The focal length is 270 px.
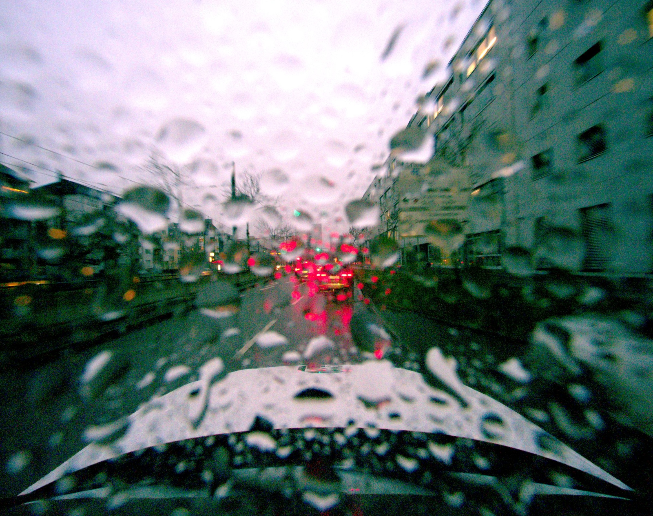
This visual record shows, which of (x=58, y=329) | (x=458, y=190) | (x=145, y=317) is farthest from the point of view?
(x=458, y=190)

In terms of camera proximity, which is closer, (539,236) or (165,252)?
(539,236)

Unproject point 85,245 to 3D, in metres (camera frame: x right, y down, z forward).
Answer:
(-42.16, -2.15, 46.25)

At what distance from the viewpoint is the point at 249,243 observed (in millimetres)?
23684

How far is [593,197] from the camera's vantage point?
41.6 ft

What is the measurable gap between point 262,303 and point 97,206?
186ft

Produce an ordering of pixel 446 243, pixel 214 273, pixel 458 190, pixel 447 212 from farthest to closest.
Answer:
pixel 446 243, pixel 214 273, pixel 458 190, pixel 447 212

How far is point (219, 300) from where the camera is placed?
11607 millimetres

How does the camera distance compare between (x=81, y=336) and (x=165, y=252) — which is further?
(x=165, y=252)

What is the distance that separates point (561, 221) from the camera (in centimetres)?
1436

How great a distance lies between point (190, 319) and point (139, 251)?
65505 mm

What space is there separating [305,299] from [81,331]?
7911 millimetres

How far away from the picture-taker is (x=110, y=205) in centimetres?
5278

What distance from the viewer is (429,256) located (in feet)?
105

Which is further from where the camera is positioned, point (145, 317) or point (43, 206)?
point (43, 206)

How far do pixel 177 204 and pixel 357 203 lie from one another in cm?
765

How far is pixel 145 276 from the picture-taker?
8.10 m

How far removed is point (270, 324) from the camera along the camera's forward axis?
23.0 ft

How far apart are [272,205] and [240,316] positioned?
56.2 ft

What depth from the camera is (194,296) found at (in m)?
11.2

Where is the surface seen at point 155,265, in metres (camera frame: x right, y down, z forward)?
(-43.38, 1.94, 67.94)

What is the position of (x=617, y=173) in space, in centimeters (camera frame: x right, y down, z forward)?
(1193, -342, 1173)

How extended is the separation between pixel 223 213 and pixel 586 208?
19.6m
